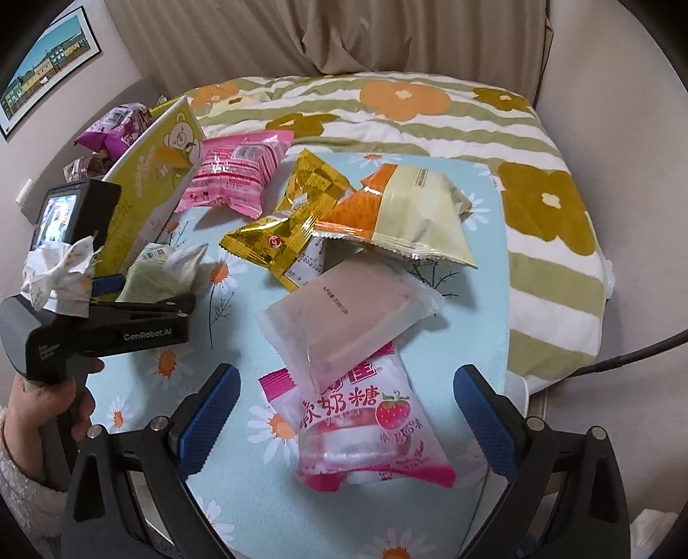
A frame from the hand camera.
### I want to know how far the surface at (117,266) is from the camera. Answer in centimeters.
About 21.7 cm.

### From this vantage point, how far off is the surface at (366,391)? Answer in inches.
It's about 5.5 in away.

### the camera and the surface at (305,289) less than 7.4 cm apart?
nope

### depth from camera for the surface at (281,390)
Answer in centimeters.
17.2 cm or so.

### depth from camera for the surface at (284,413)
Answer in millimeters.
I'd say 165 mm.

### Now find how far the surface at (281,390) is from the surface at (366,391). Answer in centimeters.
approx 6.5 cm

